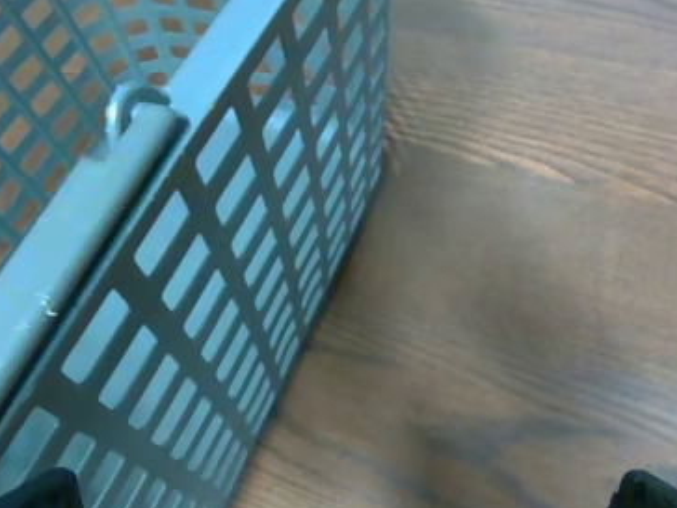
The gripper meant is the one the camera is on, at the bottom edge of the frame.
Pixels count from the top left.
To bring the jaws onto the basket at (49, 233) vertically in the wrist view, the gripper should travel 0.03 m up.
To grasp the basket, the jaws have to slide left.
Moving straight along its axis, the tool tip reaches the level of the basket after 0.05 m.
